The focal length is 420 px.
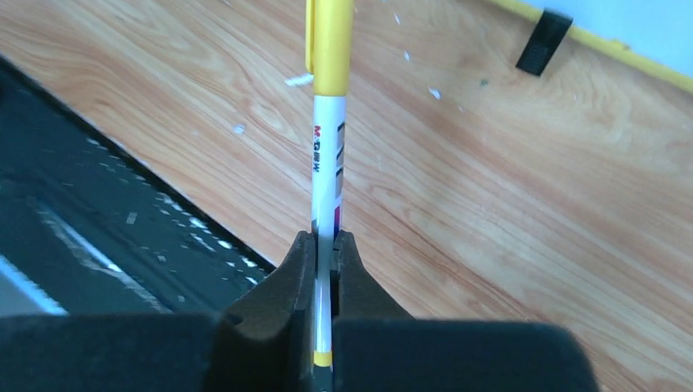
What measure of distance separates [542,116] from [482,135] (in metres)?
0.031

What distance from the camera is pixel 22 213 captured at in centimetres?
30.1

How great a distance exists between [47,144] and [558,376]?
0.350 meters

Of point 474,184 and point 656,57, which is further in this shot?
point 474,184

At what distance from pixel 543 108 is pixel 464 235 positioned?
7.8 centimetres

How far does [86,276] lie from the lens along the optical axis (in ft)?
0.955

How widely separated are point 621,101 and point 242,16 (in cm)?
21.4

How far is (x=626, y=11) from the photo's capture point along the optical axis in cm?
16.6

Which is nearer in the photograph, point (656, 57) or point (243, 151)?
point (656, 57)

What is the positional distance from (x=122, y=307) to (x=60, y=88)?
0.159 meters

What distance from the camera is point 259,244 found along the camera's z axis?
0.852 feet

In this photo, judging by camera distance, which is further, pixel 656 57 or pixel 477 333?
pixel 656 57

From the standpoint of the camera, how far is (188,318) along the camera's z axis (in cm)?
3.5

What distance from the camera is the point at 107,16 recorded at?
0.901ft

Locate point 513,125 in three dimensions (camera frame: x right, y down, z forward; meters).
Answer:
(0.088, -0.037, 0.218)

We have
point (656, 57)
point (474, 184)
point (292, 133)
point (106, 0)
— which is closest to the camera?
point (656, 57)

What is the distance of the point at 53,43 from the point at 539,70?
1.027 ft

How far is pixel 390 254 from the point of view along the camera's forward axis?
0.787 feet

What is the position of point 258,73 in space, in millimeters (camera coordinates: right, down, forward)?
(-53, -74, 251)

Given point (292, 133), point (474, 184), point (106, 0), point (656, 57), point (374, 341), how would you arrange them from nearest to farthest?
point (374, 341)
point (656, 57)
point (474, 184)
point (292, 133)
point (106, 0)

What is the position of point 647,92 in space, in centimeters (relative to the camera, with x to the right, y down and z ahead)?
(14.7, -5.1, 20.2)

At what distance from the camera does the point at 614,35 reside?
17.6 centimetres

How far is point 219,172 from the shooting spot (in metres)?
0.263
